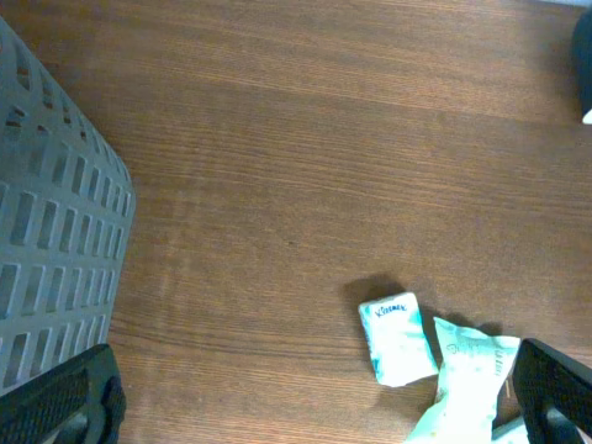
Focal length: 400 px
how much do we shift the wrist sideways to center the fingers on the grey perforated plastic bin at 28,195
Looks like 156 millimetres left.

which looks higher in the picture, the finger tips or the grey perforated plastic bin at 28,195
The grey perforated plastic bin at 28,195 is higher in the picture.

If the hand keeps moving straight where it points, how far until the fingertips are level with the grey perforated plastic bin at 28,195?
The grey perforated plastic bin at 28,195: 127 millimetres.

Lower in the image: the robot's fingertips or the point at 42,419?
In the image, the point at 42,419 appears lower than the robot's fingertips.

